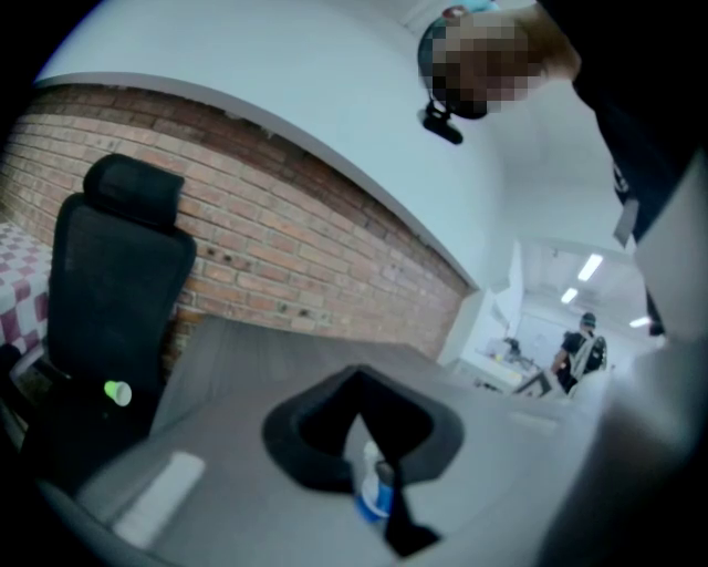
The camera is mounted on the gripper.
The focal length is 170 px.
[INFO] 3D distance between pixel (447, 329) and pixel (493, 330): 198.4 centimeters
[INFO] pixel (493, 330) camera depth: 241.9 centimeters
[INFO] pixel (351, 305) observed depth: 76.5 centimeters
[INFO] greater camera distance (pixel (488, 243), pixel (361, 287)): pixel (488, 243)
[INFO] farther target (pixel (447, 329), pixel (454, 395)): pixel (447, 329)
